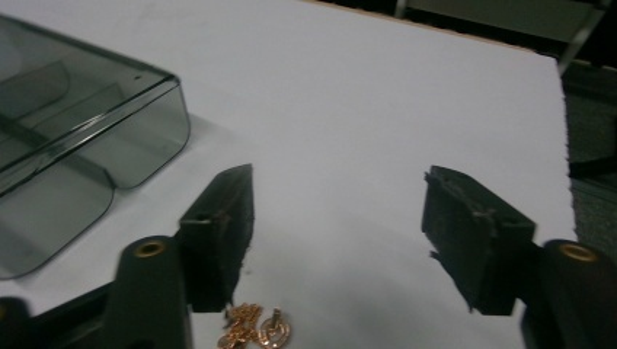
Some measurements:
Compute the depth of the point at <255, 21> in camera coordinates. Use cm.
37.0 cm
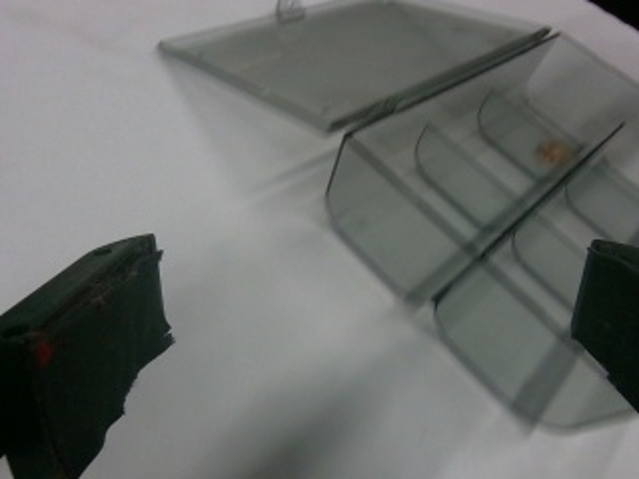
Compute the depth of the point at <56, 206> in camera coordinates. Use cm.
16.1 cm
